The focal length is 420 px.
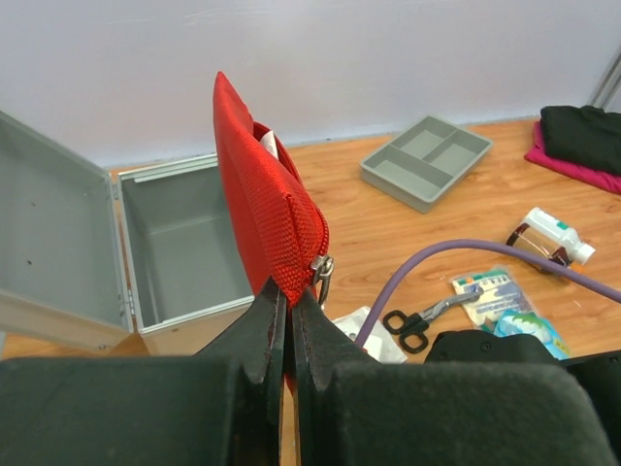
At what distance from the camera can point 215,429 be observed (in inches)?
1.34

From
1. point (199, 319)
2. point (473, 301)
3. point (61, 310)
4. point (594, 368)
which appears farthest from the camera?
point (473, 301)

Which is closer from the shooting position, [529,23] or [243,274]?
[243,274]

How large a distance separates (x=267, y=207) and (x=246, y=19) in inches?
24.41

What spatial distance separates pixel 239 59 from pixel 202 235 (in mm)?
300

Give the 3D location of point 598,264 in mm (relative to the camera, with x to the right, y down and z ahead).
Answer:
(425, 47, 634)

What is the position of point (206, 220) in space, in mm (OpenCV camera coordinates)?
(-162, -19, 640)

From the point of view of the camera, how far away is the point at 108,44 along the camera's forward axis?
0.616 metres

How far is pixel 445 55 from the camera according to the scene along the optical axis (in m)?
0.788

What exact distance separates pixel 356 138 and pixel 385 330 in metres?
0.450

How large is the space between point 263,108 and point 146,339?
50.0cm

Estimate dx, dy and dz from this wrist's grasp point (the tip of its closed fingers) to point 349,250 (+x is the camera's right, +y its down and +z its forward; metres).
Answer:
(0.065, 0.007, 0.479)

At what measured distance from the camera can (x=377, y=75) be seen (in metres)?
0.778

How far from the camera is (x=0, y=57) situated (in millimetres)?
587

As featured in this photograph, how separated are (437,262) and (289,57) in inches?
16.30

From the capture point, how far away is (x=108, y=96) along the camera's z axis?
2.200ft

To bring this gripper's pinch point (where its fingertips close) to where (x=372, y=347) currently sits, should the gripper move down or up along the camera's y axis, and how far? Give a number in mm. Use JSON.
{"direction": "down", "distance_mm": 118}

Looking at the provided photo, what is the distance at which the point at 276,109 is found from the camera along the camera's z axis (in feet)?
2.530

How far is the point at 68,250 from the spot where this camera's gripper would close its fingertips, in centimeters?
37.2

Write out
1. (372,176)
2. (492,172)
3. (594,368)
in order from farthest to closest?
1. (492,172)
2. (372,176)
3. (594,368)

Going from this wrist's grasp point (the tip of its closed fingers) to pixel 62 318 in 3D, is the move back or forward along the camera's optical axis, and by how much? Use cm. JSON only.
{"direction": "forward", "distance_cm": 18.4}

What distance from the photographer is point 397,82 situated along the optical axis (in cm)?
79.8

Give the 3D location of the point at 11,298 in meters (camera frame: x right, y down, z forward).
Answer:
(-0.223, 0.049, 0.298)

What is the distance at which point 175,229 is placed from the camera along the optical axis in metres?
0.628

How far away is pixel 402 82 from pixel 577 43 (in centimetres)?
36.7

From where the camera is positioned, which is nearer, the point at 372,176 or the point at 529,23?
the point at 372,176

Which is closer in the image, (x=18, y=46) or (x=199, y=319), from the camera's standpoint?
(x=199, y=319)
